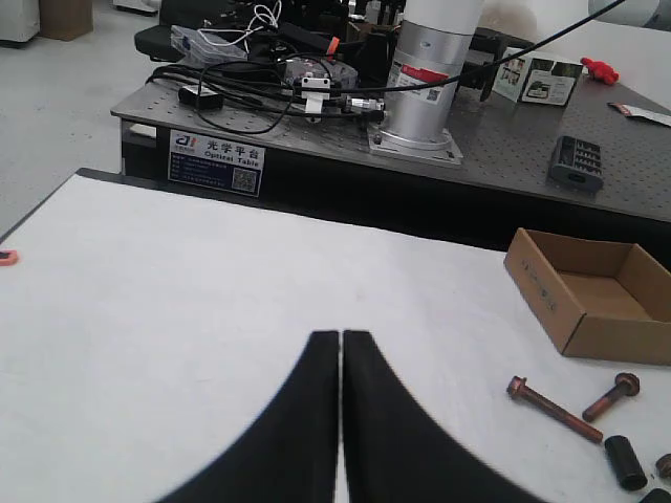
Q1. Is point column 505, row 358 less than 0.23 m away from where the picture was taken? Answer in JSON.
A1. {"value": false}

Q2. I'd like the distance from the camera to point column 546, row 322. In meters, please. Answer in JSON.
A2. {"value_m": 0.334}

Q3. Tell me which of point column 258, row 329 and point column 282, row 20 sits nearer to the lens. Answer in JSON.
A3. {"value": "point column 258, row 329"}

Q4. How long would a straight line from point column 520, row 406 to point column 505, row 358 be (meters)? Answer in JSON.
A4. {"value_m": 0.029}

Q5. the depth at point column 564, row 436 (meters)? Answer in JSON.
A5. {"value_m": 0.283}

